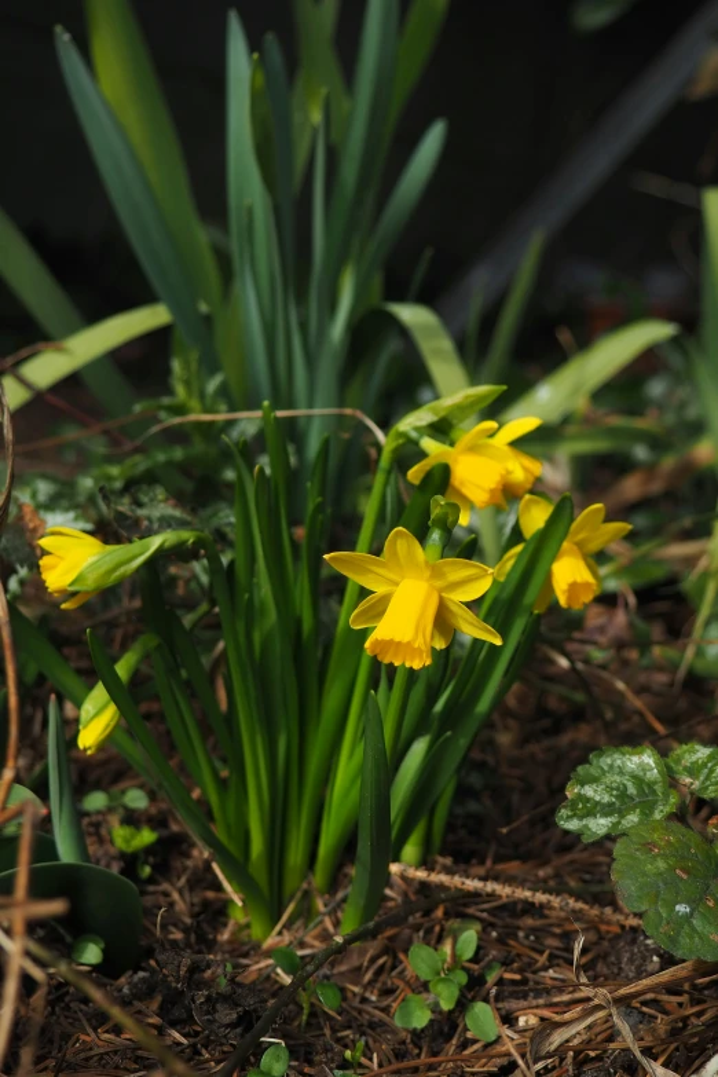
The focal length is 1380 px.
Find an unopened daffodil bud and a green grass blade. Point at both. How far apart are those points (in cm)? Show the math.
Unopened daffodil bud: at (99, 560), depth ≈ 41.8 cm
Green grass blade: at (132, 198), depth ≈ 61.0 cm
Offset in the image plane ≈ 15.9 cm
Depth offset = 61.0 - 41.8 = 19.2 cm
Distance = √(offset in the image plane² + depth offset²) = √(15.9² + 19.2²) = 24.9 cm
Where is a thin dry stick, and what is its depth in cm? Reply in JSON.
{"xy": [516, 894], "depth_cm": 46.7}
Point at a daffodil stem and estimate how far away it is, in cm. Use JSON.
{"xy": [337, 691], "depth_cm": 46.6}
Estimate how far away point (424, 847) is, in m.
0.506
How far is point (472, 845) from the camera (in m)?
0.532
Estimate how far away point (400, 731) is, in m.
0.452
